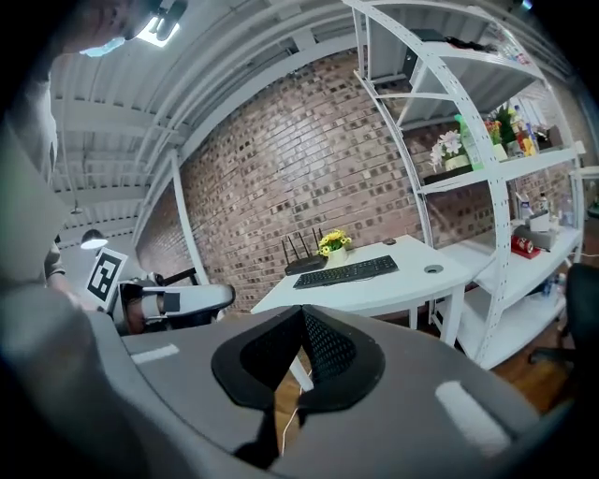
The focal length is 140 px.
Looking from the camera, how much further away is point (274, 274) than point (337, 227)?
Close to 25.5 centimeters.
